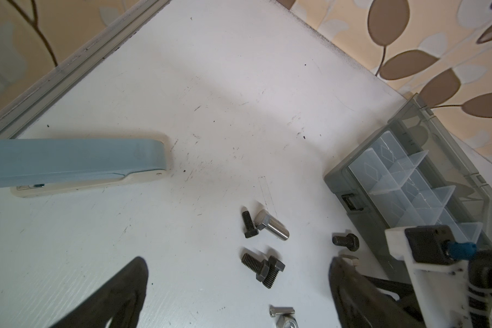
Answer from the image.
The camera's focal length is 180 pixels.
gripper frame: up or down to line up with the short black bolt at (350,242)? Down
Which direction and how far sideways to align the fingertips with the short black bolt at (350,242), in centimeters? Right by 17.2 centimeters
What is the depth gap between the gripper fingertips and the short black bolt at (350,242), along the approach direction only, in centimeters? 13.7 centimeters
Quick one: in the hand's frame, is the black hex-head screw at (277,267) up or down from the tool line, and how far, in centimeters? Down by 12.9 centimeters
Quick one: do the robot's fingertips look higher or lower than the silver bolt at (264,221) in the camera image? Lower
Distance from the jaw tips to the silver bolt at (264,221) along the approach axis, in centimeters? 12.4 centimeters
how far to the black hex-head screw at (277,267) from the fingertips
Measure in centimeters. 16.6 centimeters
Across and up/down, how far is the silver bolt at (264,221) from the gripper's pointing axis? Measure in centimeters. Right by 3.6 centimeters; down by 8.6 centimeters
